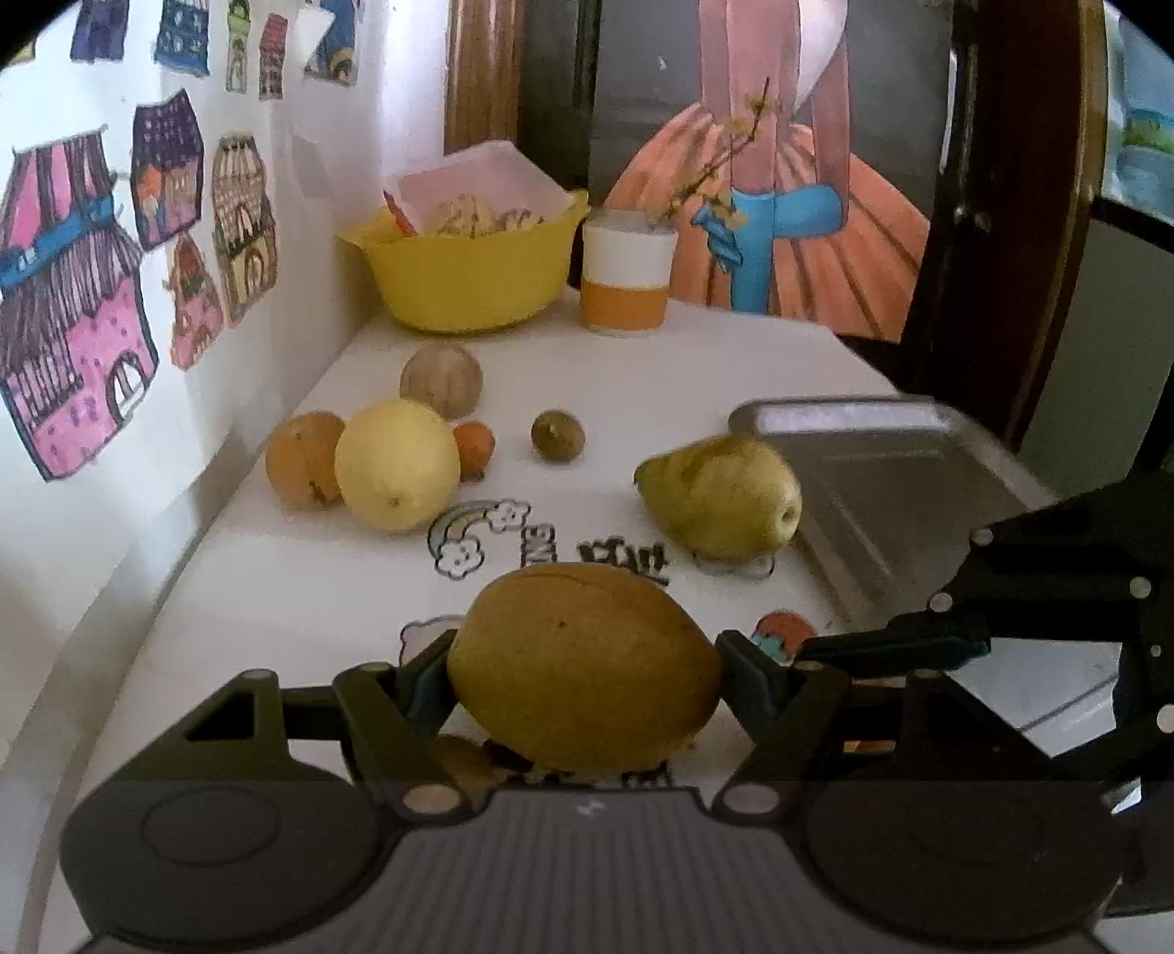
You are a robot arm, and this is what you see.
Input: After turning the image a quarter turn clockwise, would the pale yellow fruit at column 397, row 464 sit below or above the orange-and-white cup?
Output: Above
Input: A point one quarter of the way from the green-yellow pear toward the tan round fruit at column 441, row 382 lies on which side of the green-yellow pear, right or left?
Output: Left
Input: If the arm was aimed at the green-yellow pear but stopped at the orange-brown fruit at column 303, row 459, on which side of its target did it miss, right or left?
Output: Left
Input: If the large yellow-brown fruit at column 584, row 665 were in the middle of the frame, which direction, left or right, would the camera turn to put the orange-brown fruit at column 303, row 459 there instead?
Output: Left
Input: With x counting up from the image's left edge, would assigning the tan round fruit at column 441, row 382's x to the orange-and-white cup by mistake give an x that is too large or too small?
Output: Too small
